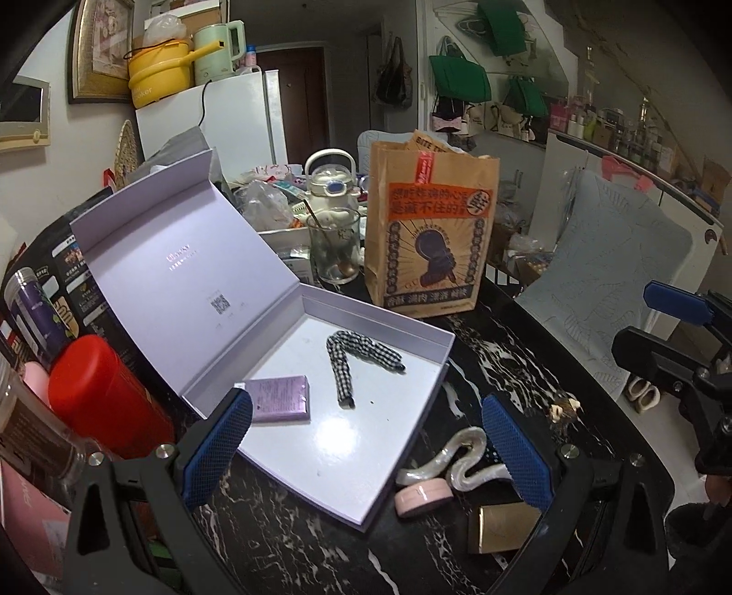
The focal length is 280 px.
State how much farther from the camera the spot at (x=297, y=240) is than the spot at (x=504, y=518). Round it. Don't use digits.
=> Twenty-five centimetres
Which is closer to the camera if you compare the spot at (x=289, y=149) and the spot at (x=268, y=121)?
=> The spot at (x=268, y=121)
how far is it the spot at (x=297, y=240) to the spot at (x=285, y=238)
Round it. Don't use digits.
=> Two centimetres
